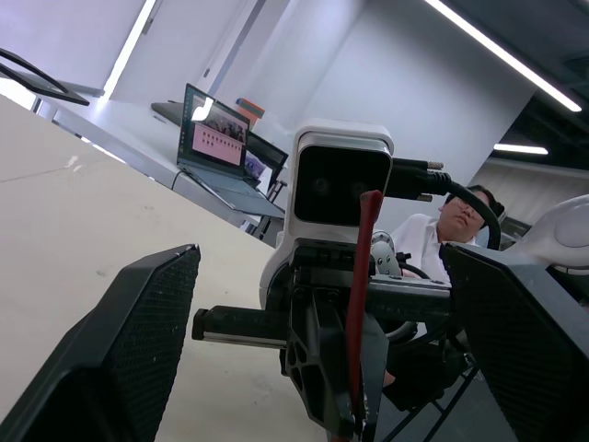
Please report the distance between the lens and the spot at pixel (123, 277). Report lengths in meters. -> Roughly 0.073 m.
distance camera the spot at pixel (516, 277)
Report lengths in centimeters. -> Roughly 7.1 cm.
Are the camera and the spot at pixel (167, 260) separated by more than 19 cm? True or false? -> False.
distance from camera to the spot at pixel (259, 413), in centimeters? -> Roughly 29.6 cm.
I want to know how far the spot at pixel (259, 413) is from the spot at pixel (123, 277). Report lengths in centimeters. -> Roughly 26.7 cm.
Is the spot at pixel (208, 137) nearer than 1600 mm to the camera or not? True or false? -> True.
